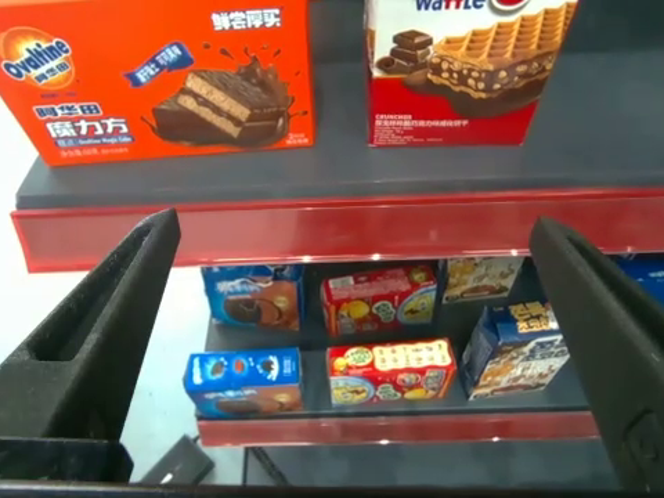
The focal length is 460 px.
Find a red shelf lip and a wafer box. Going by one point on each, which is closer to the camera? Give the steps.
Red shelf lip: at (537, 426), depth ≈ 53.4 cm
Wafer box: at (461, 53), depth ≈ 22.7 cm
Comparison: 22.7 < 53.4
Answer: wafer box
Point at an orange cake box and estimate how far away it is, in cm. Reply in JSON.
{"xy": [132, 78], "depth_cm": 23.2}
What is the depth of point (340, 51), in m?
0.342
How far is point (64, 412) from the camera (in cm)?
7.2
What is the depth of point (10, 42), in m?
0.217
